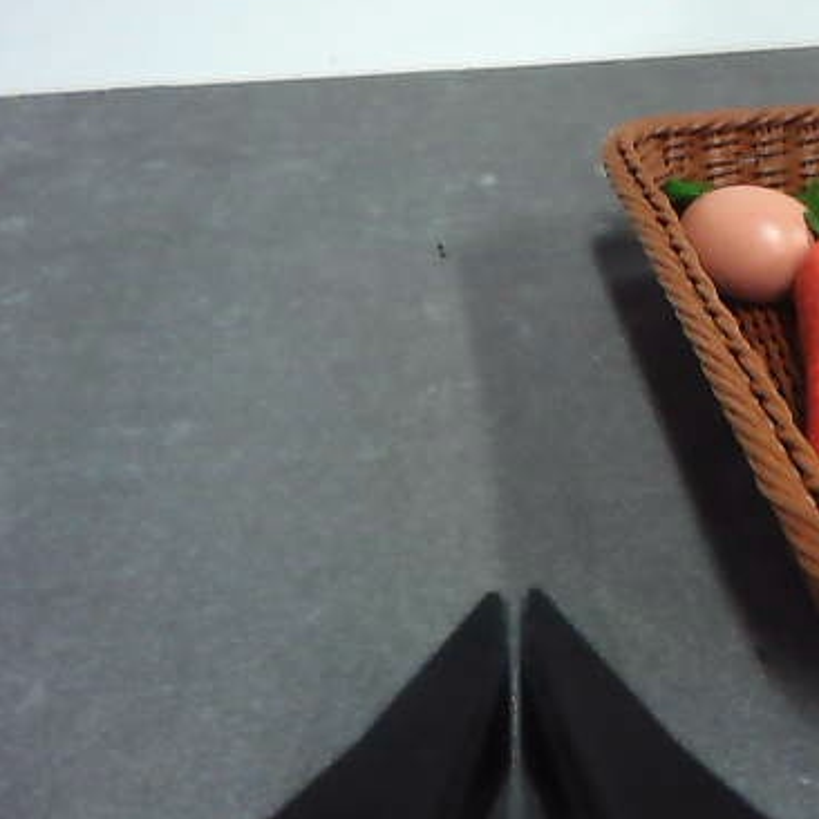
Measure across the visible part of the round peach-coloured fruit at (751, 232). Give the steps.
True size: about 4.7 cm
Endpoints: (728, 186), (782, 294)
Size in pixels = sqrt((782 - 728)^2 + (294 - 186)^2) = 121 px
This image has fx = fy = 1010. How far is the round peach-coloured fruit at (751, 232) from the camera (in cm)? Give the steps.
Distance from the camera = focal length * true size / size in pixels = 1010 * 4.7 / 121 = 39.2 cm
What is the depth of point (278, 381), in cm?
38.9
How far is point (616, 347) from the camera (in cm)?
40.2
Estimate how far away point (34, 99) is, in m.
0.692
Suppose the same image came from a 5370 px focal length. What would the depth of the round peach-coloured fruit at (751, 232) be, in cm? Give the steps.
Distance from the camera = focal length * true size / size in pixels = 5370 * 4.7 / 121 = 208.6 cm
